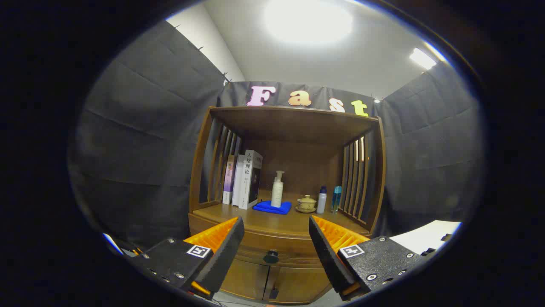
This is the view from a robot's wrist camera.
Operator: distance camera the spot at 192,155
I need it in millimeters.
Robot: 990 mm.
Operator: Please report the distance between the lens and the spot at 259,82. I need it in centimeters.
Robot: 164.9 cm.
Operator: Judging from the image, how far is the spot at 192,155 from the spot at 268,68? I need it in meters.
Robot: 2.301 m.
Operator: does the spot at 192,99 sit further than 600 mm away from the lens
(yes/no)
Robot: Yes.
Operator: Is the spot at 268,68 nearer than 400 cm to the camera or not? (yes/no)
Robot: Yes.
